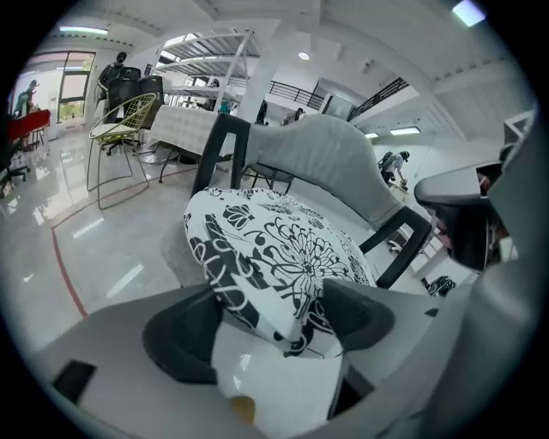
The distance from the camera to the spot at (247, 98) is 54.9 in.
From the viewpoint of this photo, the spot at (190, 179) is 45.5 in away.
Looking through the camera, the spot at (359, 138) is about 14.1 in away.
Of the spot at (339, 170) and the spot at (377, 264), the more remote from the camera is the spot at (377, 264).
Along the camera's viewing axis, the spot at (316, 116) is 14.6 in out.
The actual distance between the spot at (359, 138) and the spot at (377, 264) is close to 55.2 in.
